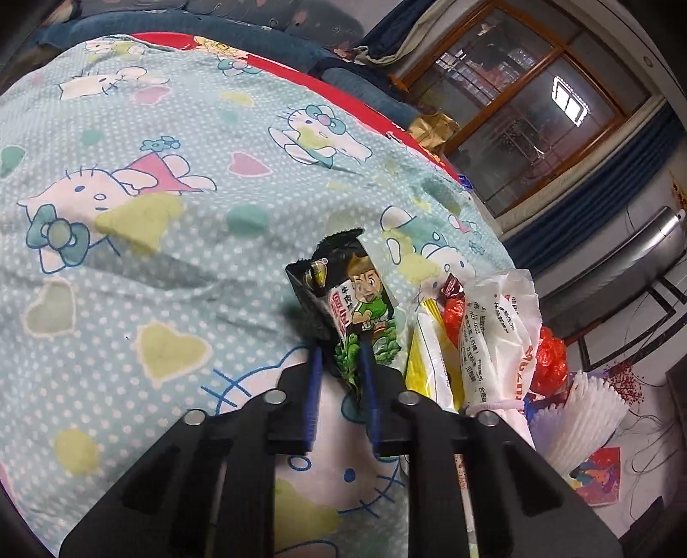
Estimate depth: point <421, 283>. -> The camera is 193 mm from point <421, 283>.
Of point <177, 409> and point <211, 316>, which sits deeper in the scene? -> Point <211, 316>.
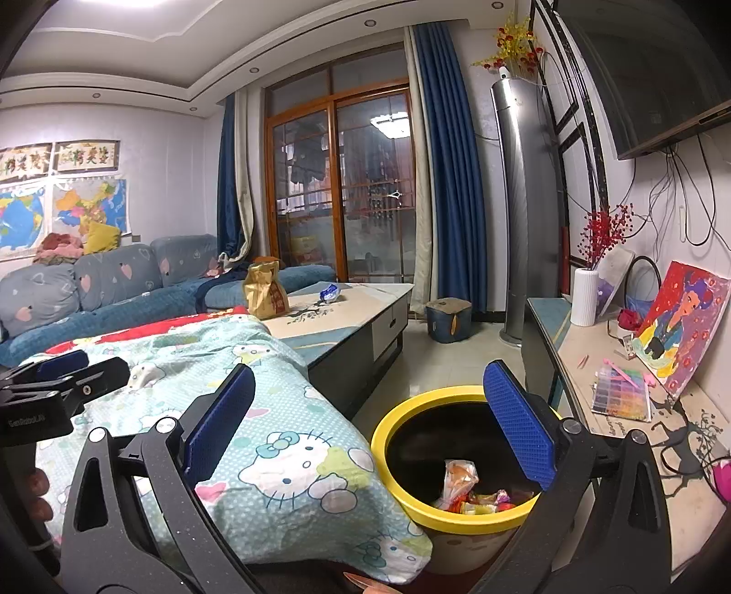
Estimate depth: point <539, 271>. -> The camera is 1542 mm from point <539, 271>.
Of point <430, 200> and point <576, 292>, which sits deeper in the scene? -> Point <430, 200>.
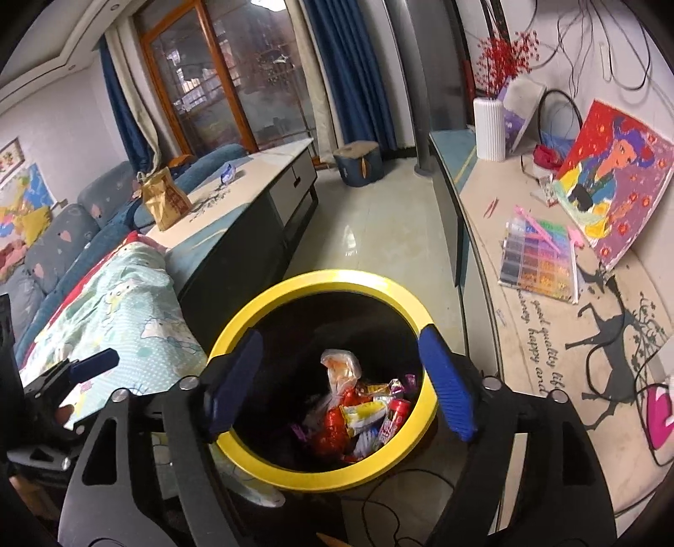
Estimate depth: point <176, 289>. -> The camera is 601 mm from point <176, 289>.
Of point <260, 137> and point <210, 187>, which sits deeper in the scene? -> Point <260, 137>.
